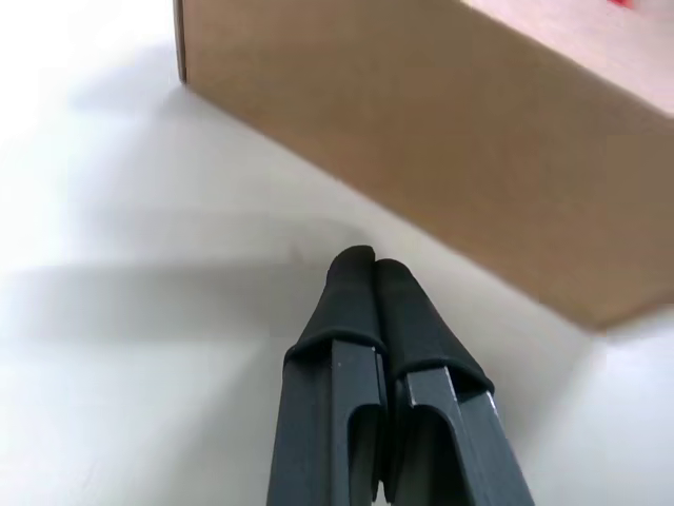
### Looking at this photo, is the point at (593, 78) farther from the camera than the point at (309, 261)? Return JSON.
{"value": false}

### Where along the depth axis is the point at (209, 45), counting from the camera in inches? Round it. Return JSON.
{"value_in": 4}

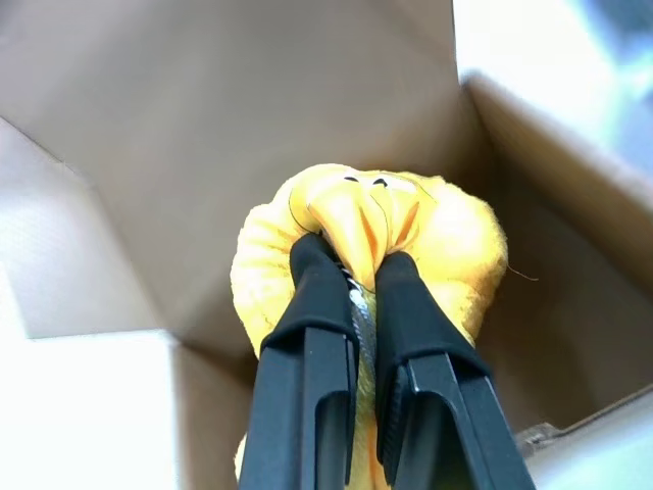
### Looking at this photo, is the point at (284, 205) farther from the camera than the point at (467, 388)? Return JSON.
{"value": true}

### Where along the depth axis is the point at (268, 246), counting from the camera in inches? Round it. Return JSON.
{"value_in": 5}

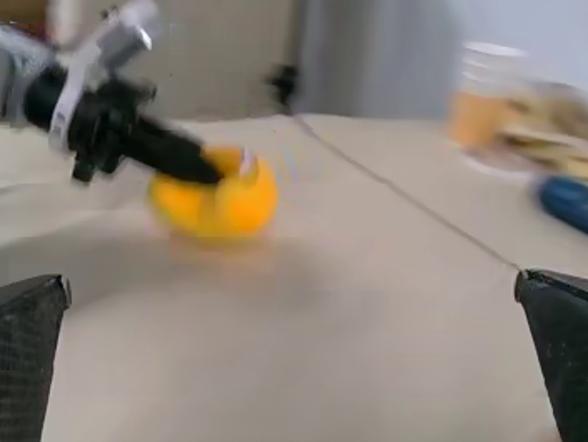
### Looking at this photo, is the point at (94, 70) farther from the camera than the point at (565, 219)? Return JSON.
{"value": false}

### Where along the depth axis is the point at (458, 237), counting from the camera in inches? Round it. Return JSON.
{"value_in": 22}

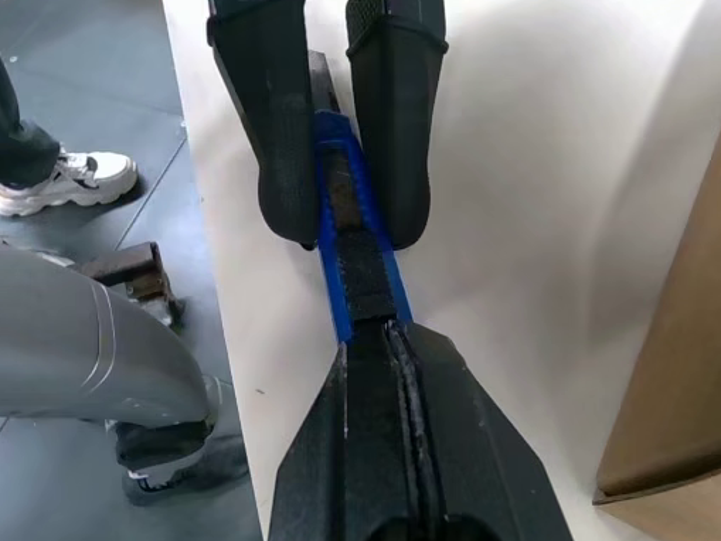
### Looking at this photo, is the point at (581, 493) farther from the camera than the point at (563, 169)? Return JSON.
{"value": false}

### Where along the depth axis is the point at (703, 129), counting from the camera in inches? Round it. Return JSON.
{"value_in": 6}

